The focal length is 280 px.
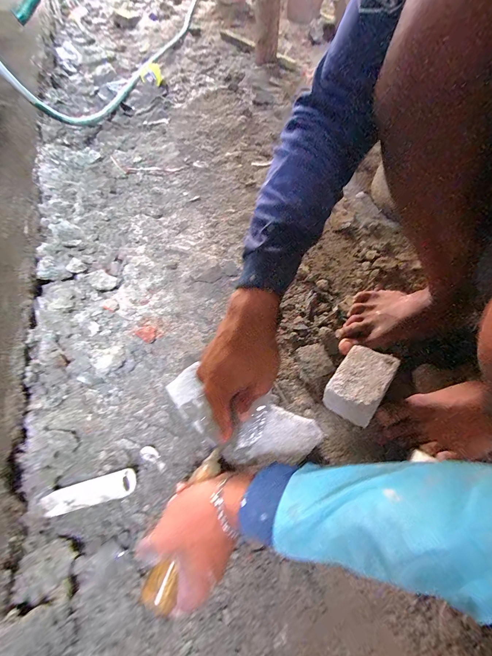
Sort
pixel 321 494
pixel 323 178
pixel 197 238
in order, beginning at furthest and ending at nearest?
pixel 197 238, pixel 323 178, pixel 321 494

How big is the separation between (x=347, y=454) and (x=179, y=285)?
16.94 inches

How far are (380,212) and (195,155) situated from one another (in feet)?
1.719

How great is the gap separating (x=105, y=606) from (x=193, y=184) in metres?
0.819

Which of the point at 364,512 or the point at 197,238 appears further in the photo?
the point at 197,238

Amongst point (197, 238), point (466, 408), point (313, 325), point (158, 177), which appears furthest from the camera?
point (158, 177)

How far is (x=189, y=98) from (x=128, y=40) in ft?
2.332

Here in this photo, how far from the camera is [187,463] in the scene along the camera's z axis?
1.458 ft

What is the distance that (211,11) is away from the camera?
4.783ft

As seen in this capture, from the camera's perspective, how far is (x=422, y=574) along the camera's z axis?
0.186 meters

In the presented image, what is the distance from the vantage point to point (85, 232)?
658mm

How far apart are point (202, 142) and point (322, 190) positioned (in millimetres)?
692

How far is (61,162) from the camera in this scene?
76.5 centimetres

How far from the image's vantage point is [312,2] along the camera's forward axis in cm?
127.6

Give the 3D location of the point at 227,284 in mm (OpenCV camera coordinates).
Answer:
(-38, -91, 587)

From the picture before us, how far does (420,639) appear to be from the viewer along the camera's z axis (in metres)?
0.330

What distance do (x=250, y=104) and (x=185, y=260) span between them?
28.09 inches

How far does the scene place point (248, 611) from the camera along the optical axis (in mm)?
347

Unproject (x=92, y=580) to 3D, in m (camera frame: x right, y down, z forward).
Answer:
(-0.191, 0.313, 0.351)

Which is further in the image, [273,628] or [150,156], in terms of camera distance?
[150,156]

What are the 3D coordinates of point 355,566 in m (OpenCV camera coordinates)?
(0.081, 0.178, 0.210)

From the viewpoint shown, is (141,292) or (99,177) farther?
(99,177)

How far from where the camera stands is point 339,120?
0.289m
